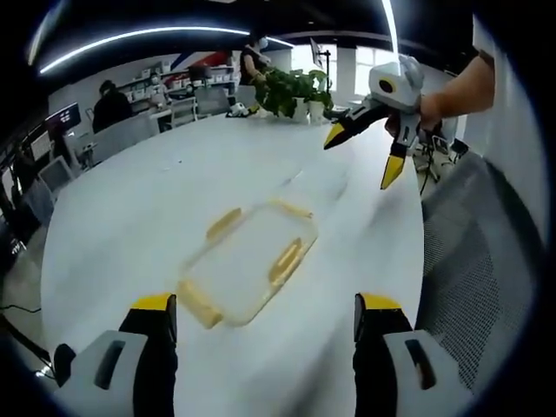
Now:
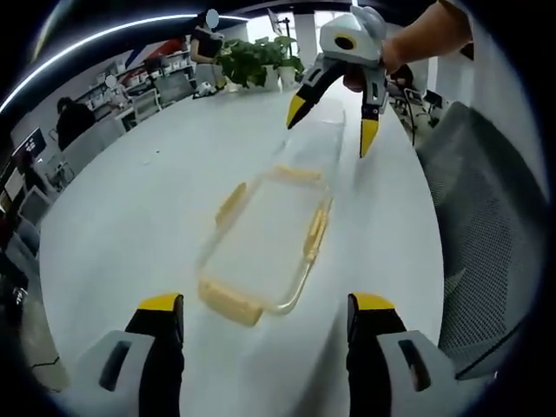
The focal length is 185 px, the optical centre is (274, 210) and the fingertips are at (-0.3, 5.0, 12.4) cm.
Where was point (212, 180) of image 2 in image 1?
[217, 199]
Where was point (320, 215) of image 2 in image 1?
[293, 249]
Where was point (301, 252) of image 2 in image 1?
[266, 279]
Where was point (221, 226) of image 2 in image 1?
[211, 240]
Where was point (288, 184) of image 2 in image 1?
[281, 216]
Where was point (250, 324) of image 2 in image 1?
[208, 326]
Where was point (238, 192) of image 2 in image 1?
[232, 215]
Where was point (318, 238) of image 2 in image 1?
[288, 269]
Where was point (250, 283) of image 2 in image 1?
[219, 293]
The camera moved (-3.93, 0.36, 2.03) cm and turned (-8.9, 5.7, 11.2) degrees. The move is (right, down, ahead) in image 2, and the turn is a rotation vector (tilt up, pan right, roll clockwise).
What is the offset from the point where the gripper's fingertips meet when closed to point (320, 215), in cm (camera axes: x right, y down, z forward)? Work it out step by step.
Match in image 1: (293, 249)
Lens distortion: small
Corrected for the turn = (293, 249) rotated by (8.9, -5.7, -11.2) degrees = (279, 217)
Shift in x = 279 - 320 = -41 px
Pixels from centre = 279 - 274 = 5 px
Depth = (focal length * move right - pixels from centre * move ahead) / shift = (185 * (-3.93) - 5 * 2.03) / (-41) = (-727.05 - 10.15) / (-41) = -737.2 / (-41) = 18.0 cm
Right of the camera ~ 4.6 cm
Down from the camera ~ 0.4 cm
Offset = (right, down, depth) - fingertips = (4.6, 0.4, 18.0) - (-0.3, 5.0, 12.4) = (4.9, -4.6, 5.6) cm
Between the fingers? no
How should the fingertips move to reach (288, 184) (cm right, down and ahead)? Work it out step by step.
Match in image 1: (281, 216)
Lens distortion: small
Corrected for the turn = (281, 216) rotated by (8.9, -5.7, -11.2) degrees = (261, 188)
Shift in x = 261 - 288 = -27 px
Pixels from centre = 261 - 274 = -13 px
Depth = (focal length * move right - pixels from centre * move ahead) / shift = (185 * (-3.93) - (-13) * 2.03) / (-27) = (-727.05 - (-26.39)) / (-27) = -700.66 / (-27) = 26.0 cm
Right of the camera = (x - centre x) * depth / focal length = (288 - 274) * 26.0 / 185 = 2.0 cm
Down from the camera = (y - centre y) * depth / focal length = (184 - 210) * 26.0 / 185 = -3.7 cm
Offset = (right, down, depth) - fingertips = (2.0, -3.7, 26.0) - (-0.3, 5.0, 12.4) = (2.3, -8.7, 13.6) cm
Between the fingers? no
